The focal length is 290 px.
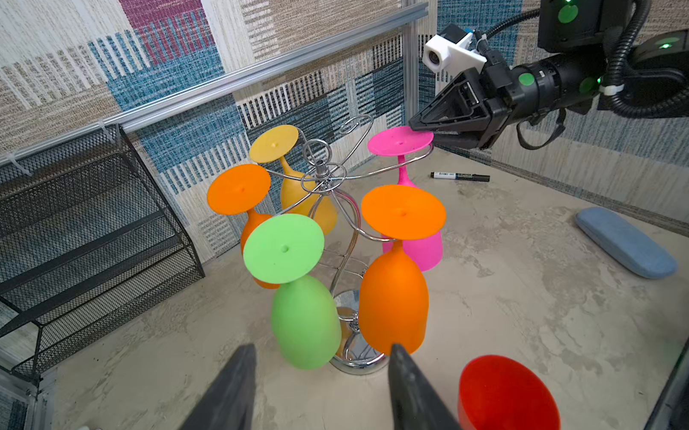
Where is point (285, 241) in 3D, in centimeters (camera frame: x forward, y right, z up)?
(27.0, -5.8, -2.3)

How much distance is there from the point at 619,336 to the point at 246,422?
0.624 m

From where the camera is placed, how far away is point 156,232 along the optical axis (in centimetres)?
61.5

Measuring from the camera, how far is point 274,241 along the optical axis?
10.62 inches

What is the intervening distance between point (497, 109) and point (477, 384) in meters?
0.285

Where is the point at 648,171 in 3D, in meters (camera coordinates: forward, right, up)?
(0.640, 0.610, 0.086)

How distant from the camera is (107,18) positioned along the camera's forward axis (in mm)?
429

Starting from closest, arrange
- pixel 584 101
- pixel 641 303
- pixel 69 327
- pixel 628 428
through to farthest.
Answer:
pixel 584 101 → pixel 628 428 → pixel 641 303 → pixel 69 327

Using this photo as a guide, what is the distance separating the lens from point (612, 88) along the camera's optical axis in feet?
0.957

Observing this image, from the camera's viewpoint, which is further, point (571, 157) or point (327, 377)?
point (571, 157)

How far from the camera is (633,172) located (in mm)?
659

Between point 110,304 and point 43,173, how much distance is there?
1.007 ft

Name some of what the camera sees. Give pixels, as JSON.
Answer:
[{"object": "pink glass", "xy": [399, 140]}, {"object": "wine glass rack", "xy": [357, 363]}, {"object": "red glass", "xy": [506, 405]}]

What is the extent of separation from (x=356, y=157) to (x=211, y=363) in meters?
0.673

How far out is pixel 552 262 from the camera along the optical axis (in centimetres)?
60.1

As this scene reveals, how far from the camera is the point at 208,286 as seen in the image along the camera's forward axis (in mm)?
678

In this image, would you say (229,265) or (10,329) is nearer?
(10,329)

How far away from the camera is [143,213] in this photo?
60.4cm
